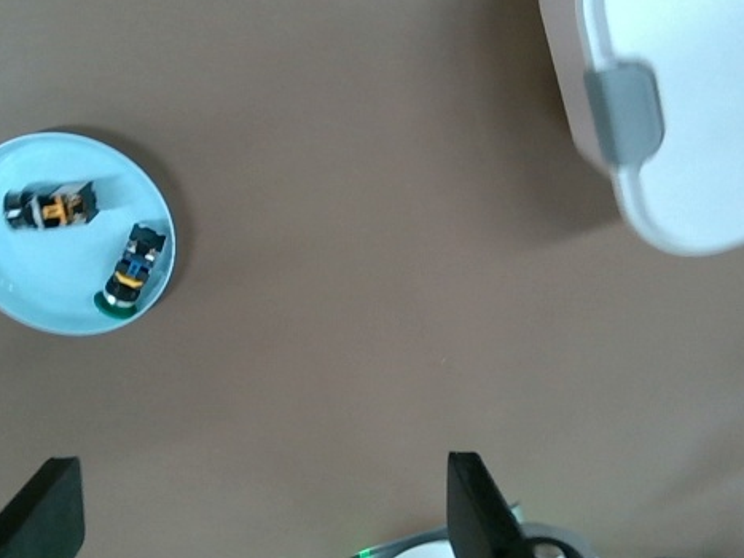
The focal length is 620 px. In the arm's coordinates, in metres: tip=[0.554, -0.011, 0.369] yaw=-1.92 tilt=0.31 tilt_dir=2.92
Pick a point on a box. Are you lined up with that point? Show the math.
Box: at (685, 82)
Where the gripper would land: (274, 129)
Gap right in the image ≈ 0.246 m
Gap up in the image ≈ 0.058 m
Image right, in the arm's axes = (cos(yaw), sin(yaw)) = (cos(-1.92), sin(-1.92)) = (-0.342, -0.940)
Image up, in the arm's axes = (-sin(yaw), cos(yaw)) = (0.940, -0.342)
Move = gap right × image right + gap up × image up = 0.246 × (-0.342, -0.940) + 0.058 × (0.940, -0.342) = (-0.030, -0.251) m
New position = tip + move = (0.554, -0.011) + (-0.030, -0.251) = (0.524, -0.262) m
Distance to move = √((-0.030)² + (-0.251)²) = 0.253 m
Lined up (within 0.02 m)? 0.253 ≥ 0.02, so no
